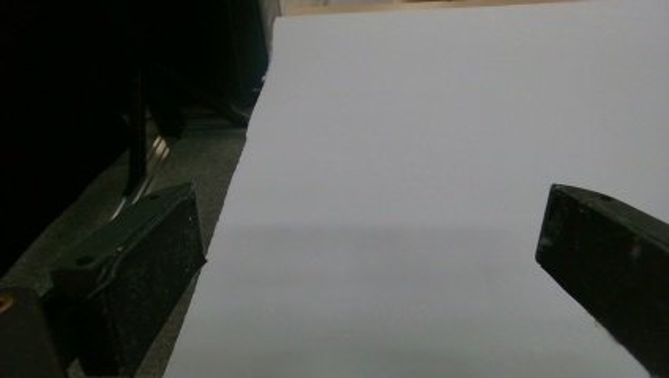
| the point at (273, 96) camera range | 277mm. |
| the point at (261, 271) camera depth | 162mm. |
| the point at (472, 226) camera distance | 174mm. |
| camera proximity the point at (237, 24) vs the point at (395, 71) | The point at (395, 71). |
